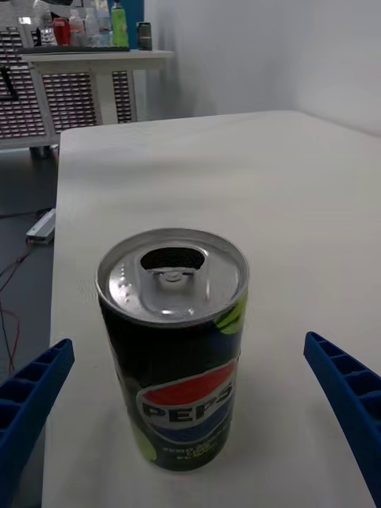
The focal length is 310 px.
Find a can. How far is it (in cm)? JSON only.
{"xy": [175, 349], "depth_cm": 9.1}
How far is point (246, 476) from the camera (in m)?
0.143
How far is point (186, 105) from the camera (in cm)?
167.6
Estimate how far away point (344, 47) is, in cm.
65.0
